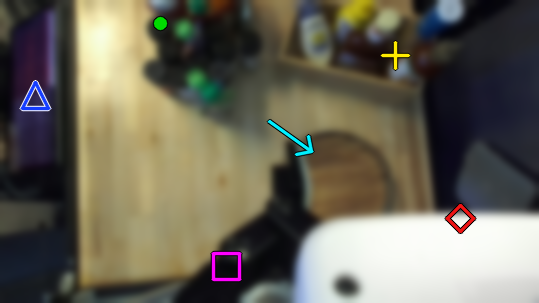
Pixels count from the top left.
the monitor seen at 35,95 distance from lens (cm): 66
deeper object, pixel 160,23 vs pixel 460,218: pixel 160,23
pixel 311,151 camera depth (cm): 63
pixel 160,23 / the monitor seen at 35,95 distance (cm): 35
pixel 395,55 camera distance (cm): 57
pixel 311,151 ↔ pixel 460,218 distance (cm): 55
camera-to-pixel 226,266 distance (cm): 9
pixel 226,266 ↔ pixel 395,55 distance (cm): 58
